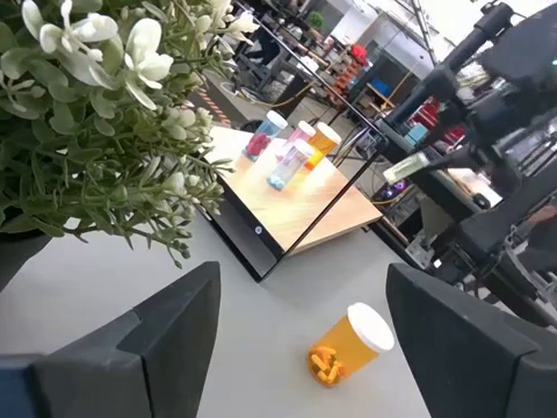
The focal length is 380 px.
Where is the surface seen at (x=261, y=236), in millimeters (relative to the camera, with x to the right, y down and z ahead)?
(-16, 26, 361)

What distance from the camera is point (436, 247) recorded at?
727 mm

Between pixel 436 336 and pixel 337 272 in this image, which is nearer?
pixel 436 336

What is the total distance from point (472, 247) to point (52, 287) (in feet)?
2.130

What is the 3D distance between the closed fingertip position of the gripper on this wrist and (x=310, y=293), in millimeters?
297

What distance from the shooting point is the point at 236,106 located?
10.080 ft

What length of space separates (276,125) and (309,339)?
26.1 centimetres

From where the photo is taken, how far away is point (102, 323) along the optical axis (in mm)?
235

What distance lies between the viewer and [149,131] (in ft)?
0.444

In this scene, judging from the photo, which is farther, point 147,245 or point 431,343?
point 147,245

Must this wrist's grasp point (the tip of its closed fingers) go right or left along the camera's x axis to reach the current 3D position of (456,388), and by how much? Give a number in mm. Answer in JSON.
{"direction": "right", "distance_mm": 27}

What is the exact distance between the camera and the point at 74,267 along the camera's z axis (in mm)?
250

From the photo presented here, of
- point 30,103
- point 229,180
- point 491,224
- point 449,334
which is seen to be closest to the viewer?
point 449,334

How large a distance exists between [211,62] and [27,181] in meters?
0.078

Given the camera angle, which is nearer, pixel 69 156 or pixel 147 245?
pixel 69 156

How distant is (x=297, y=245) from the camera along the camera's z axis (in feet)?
1.264

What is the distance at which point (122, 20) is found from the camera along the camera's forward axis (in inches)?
4.12

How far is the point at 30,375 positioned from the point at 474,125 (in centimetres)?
54.9

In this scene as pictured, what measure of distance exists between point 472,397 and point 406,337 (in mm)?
25

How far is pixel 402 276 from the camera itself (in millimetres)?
97

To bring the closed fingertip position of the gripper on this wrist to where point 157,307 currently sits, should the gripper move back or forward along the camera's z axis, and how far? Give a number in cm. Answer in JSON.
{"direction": "back", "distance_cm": 3.5}

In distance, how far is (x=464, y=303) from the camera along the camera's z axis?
7.8 centimetres

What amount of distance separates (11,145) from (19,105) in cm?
1.9

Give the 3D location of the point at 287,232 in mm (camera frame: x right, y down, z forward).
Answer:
(9, 24, 380)

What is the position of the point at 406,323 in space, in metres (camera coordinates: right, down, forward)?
(0.032, 0.028, 0.093)

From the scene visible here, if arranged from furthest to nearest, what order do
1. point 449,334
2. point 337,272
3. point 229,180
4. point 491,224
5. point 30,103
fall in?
point 491,224
point 337,272
point 229,180
point 30,103
point 449,334

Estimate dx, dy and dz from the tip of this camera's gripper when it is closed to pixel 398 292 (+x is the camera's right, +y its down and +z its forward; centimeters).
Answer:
(2.3, 0.2, -1.1)
